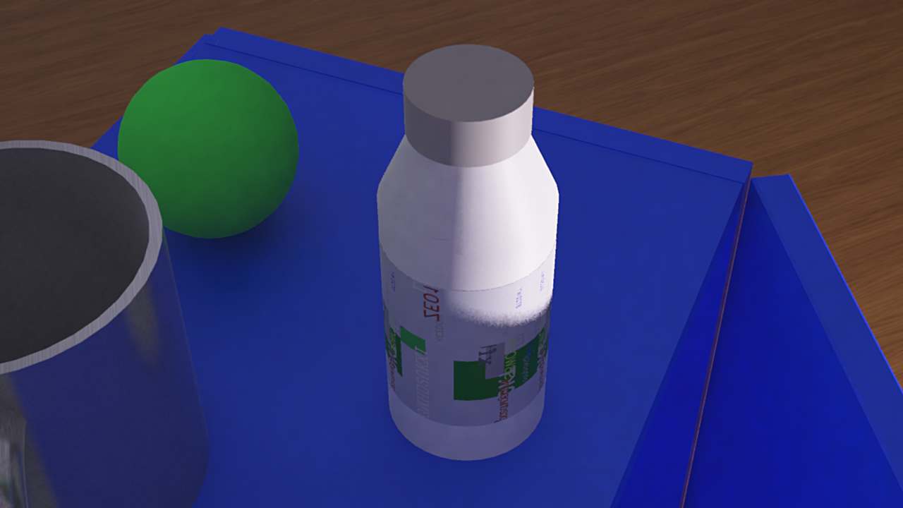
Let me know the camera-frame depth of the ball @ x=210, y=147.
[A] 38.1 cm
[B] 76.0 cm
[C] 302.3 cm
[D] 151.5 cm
[A]
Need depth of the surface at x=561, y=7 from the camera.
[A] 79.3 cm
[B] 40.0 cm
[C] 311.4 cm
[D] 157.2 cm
[D]
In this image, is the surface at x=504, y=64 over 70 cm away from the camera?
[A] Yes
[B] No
[B]
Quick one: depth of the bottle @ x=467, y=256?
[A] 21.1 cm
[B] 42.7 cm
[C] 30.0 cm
[C]
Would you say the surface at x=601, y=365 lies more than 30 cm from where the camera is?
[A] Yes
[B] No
[A]
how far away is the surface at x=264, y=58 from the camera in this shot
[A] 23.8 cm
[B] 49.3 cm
[B]
